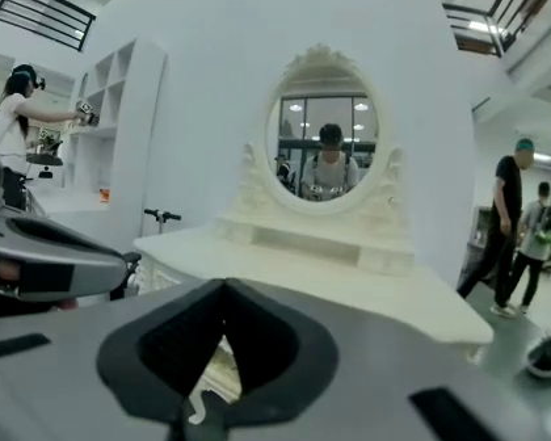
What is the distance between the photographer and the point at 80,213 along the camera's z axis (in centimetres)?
72.6

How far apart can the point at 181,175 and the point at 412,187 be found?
1.03 metres

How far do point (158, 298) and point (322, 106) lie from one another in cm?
85.8

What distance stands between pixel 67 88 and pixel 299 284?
4.09 metres

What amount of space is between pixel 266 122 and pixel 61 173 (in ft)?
7.47

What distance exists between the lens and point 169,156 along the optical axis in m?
0.96

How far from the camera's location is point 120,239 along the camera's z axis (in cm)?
98.5

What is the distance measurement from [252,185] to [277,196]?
0.381 feet

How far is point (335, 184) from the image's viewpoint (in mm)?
759

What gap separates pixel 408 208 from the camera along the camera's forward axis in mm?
667

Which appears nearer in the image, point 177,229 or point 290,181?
point 290,181

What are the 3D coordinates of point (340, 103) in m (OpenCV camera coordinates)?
(0.279, -0.450, 0.709)

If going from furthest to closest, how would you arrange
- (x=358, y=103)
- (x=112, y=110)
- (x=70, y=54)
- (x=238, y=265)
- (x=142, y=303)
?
1. (x=70, y=54)
2. (x=112, y=110)
3. (x=358, y=103)
4. (x=238, y=265)
5. (x=142, y=303)

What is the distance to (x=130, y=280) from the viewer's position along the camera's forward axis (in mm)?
692

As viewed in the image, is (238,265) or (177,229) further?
(177,229)

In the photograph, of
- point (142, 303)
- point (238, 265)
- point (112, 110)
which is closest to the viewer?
point (142, 303)

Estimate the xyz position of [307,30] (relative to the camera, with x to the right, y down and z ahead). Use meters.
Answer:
(0.192, -0.809, 0.645)

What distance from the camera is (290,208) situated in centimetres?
78.2

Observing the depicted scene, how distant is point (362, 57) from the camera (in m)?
0.61

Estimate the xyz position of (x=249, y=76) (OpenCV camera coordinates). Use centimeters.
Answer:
(-9.1, -65.4, 75.6)

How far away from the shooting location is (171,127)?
0.94 metres

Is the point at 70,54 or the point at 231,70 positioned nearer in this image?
the point at 231,70

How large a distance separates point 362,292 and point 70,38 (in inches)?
163.73
